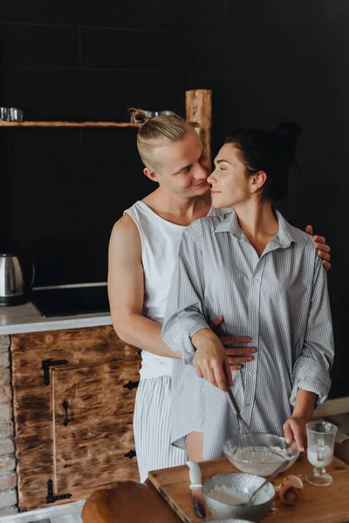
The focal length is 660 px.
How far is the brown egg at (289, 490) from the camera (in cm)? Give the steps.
Opposite edges: (290, 474), (290, 505)
Actual size across the view ≈ 6.1 cm
Apparent size = 505 - 474 = 31 px
Depth = focal length * actual size / apparent size = 660 * 6.1 / 31 = 129.9 cm
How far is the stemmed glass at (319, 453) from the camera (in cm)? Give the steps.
Opposite edges: (321, 420), (321, 486)
Actual size across the view ≈ 14.2 cm
Apparent size = 486 - 420 = 66 px
Depth = focal length * actual size / apparent size = 660 * 14.2 / 66 = 142.0 cm
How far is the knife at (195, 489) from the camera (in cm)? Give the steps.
Opposite edges: (193, 461), (200, 518)
Actual size across the view ≈ 11.4 cm
Apparent size = sqrt((200 - 193)^2 + (518 - 461)^2) = 57 px
Depth = focal length * actual size / apparent size = 660 * 11.4 / 57 = 132.0 cm
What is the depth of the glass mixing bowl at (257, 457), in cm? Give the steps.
Opposite edges: (224, 445), (295, 461)
Actual size across the view ≈ 15.8 cm
Apparent size = sqrt((295 - 224)^2 + (461 - 445)^2) = 73 px
Depth = focal length * actual size / apparent size = 660 * 15.8 / 73 = 142.8 cm
